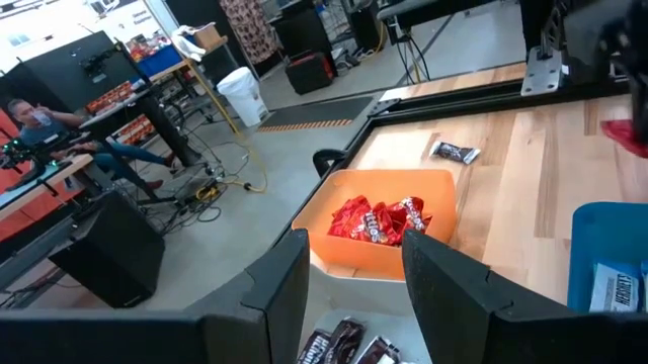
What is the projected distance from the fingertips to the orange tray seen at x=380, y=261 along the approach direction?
Roughly 8.2 in

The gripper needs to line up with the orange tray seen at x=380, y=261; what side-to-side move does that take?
Right: 1.8 in

